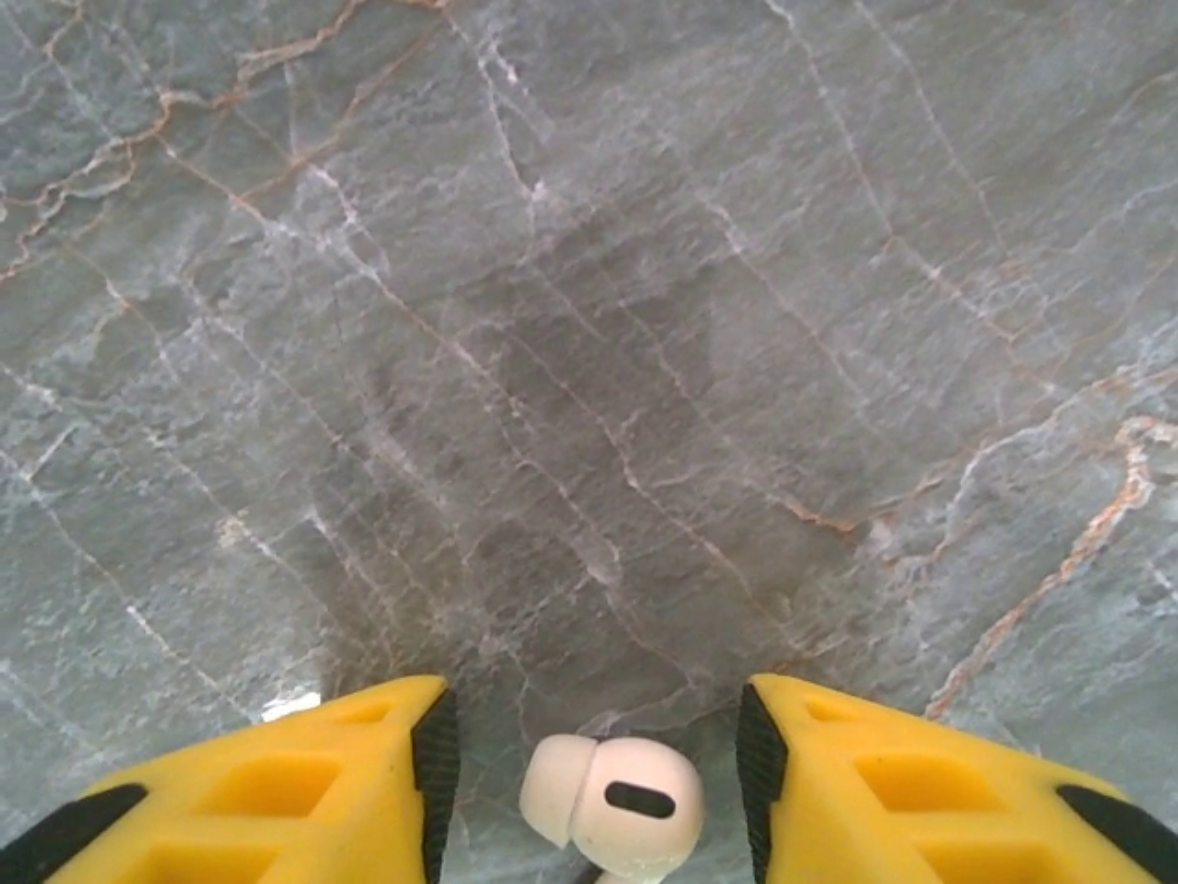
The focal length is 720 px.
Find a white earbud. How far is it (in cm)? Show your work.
Pixel: (623, 796)
Edges: (521, 806), (701, 815)
Apparent span = √((701 - 521)² + (815 - 806)²) = 180 px
Physical span ≈ 2.2 cm
Distance = focal length × physical span / apparent span = 720 × 2.2 / 180 = 8.8 cm
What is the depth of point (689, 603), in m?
0.091
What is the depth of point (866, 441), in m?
0.088
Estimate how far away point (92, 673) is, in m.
0.092
